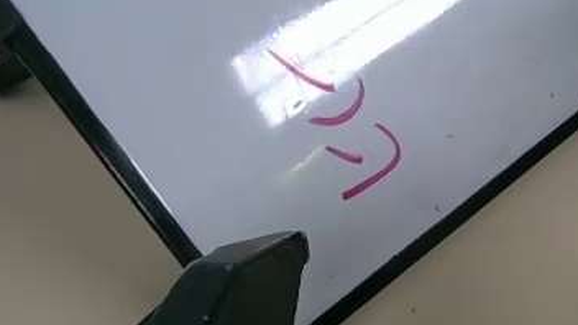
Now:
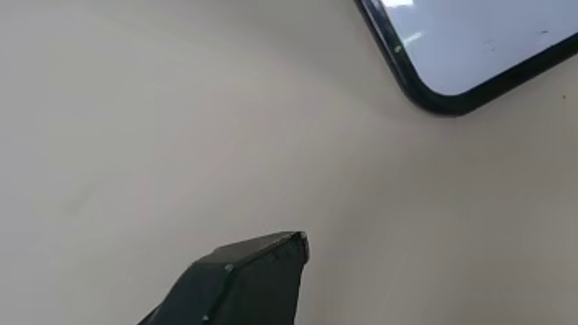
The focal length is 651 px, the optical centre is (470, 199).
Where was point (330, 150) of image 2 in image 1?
out of view
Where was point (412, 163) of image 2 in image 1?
out of view
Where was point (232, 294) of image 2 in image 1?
on the gripper
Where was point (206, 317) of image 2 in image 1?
on the gripper
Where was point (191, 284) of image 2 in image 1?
on the gripper
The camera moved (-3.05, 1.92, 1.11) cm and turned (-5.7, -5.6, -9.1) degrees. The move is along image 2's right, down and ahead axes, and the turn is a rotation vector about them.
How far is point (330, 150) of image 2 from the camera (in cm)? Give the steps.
Match in image 1: out of view, so can't triangulate
Depth by eye: about 13.9 cm
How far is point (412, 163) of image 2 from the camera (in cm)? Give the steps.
Match in image 1: out of view, so can't triangulate
Depth by eye: about 13.9 cm
